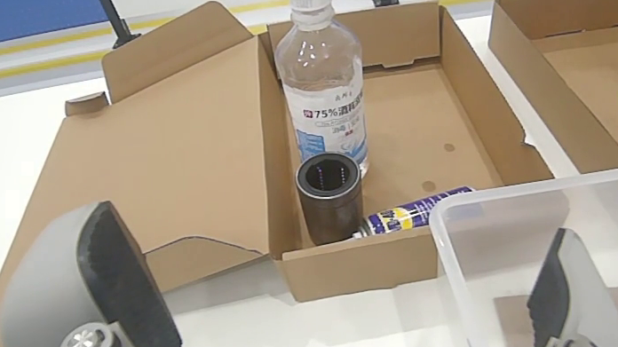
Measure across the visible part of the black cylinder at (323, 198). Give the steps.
True size ≈ 4.7 cm
Endpoints: (300, 203), (361, 191)
Size in the image = √((361 - 300)² + (203 - 191)²) = 62 px
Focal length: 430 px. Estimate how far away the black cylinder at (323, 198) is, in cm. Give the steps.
Depth = focal length × true size / size in the image = 430 × 4.7 / 62 = 32.6 cm
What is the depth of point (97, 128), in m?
0.49
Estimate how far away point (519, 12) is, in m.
0.51
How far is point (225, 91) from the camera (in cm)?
43.7
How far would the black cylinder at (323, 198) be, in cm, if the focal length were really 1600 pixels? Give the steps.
Depth = focal length × true size / size in the image = 1600 × 4.7 / 62 = 121.3 cm
